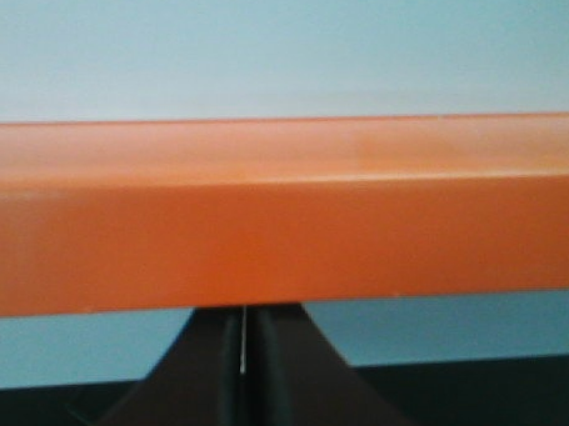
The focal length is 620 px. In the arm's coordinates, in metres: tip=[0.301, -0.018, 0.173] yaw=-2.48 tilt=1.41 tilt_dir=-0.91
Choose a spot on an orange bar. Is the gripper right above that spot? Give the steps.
Orange bar: pixel (55, 217)
Where the gripper would land: (243, 309)
Gap right in the picture ~ -0.030 m
Gap up in the picture ~ -0.014 m, after correcting for the viewing angle (in raw pixels, the point is above the landing spot)
Picture right, in the arm's axes = (cos(yaw), sin(yaw)) = (cos(-2.48), sin(-2.48)) = (-0.789, -0.614)
Picture up, in the arm's axes = (-sin(yaw), cos(yaw)) = (0.614, -0.789)
Move = gap right * picture right + gap up * picture up = -0.030 * (-0.789, -0.614) + (-0.014) * (0.614, -0.789) = (0.015, 0.029) m
New position = tip + move = (0.301, -0.018) + (0.015, 0.029) = (0.316, 0.011) m
Distance to move = sqrt(0.015**2 + 0.029**2) = 0.033 m
Lined up (within 0.02 m)? 0.033 >= 0.02, so no
